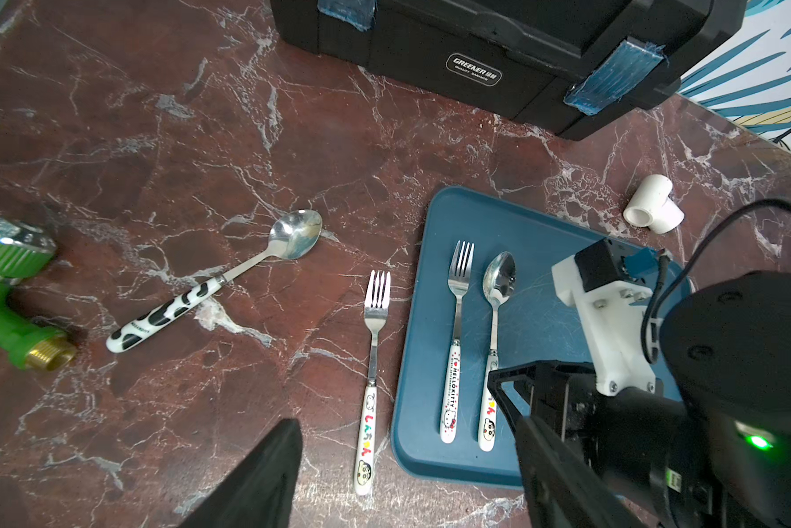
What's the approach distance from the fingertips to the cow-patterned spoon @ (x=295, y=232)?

around 17.7 centimeters

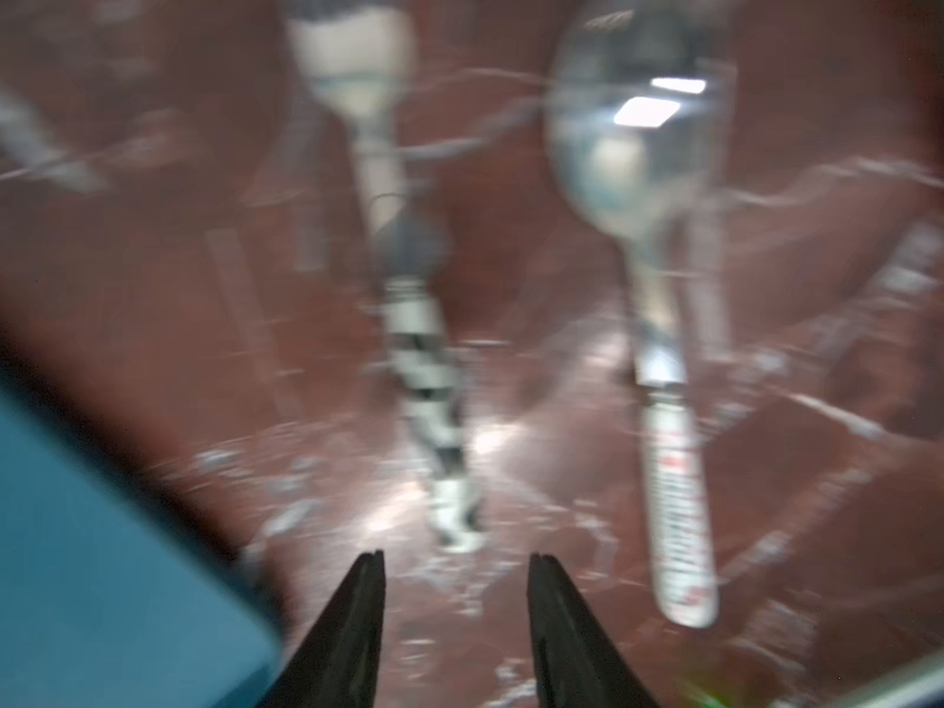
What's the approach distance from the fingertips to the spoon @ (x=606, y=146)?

around 4.2 centimeters

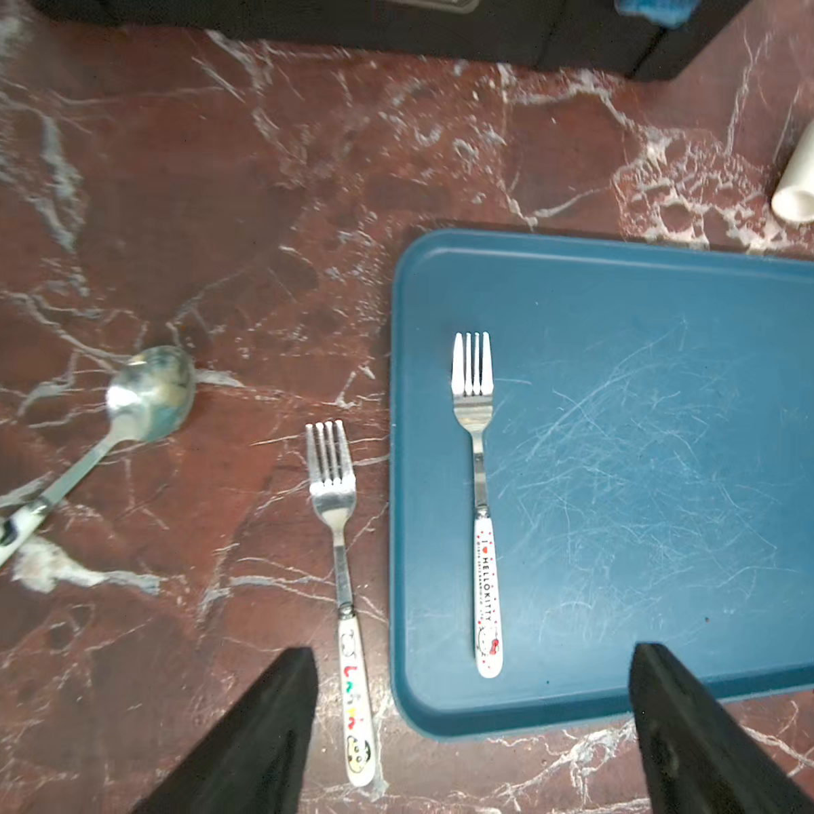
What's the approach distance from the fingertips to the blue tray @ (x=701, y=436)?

around 19.8 centimeters

